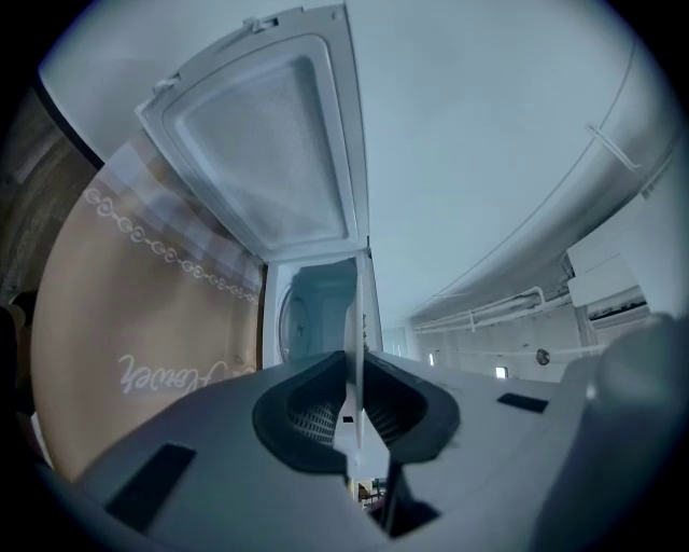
1. Let me know the depth of pixel 481,245.
1009mm
2. Let me know the depth of pixel 486,204.
640mm
3. Let me know the depth of pixel 454,331.
3738mm
